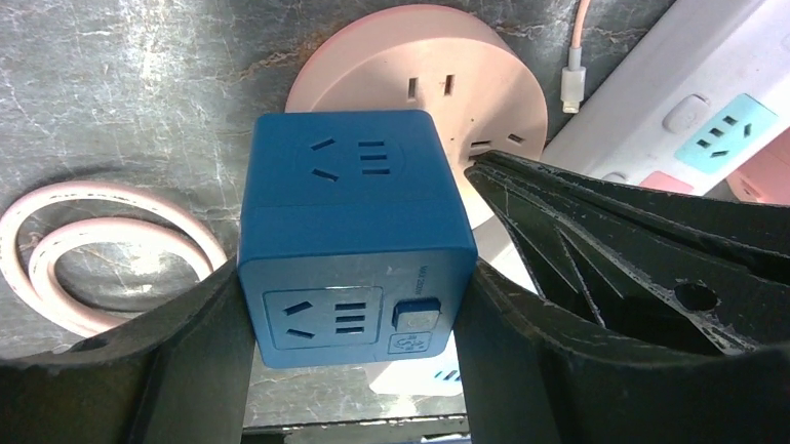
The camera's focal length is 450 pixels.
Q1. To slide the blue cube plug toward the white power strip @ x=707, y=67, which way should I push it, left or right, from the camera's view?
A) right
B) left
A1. A

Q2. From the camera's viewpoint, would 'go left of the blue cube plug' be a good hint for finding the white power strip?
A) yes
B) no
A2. B

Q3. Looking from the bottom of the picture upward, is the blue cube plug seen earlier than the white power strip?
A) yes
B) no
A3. A

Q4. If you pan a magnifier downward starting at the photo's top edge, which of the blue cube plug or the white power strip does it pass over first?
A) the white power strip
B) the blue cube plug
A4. A

